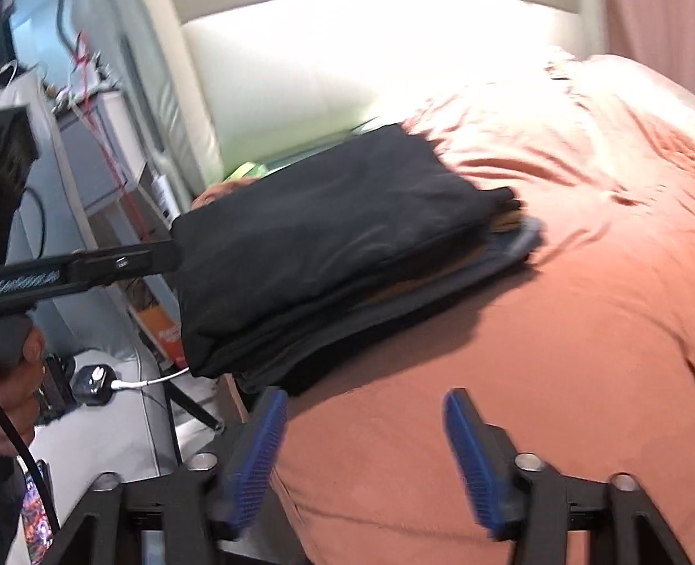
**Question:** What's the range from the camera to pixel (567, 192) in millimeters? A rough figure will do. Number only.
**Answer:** 332

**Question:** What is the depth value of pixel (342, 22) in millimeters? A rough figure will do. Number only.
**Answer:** 921

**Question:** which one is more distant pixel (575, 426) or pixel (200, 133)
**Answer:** pixel (200, 133)

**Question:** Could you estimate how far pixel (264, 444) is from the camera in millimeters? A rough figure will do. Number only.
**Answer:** 83

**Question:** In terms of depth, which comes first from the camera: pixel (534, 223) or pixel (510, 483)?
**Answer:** pixel (510, 483)

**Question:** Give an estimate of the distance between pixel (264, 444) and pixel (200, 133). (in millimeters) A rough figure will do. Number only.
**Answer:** 738

